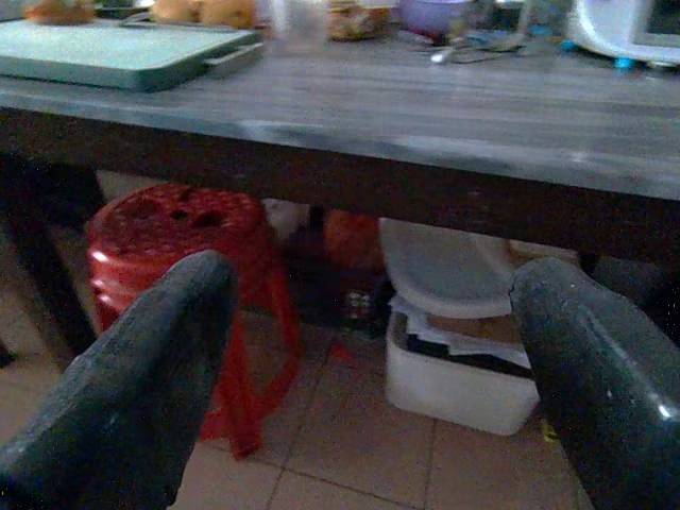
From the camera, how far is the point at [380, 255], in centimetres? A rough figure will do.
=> 98 centimetres or so.
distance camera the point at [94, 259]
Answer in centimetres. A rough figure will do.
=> It's roughly 63 centimetres from the lens.
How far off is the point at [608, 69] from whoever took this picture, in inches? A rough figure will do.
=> Looks like 23 inches.
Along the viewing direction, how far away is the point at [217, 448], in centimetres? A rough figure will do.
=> Around 84 centimetres.
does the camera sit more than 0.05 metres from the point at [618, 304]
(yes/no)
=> Yes
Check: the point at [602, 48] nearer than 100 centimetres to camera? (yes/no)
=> Yes
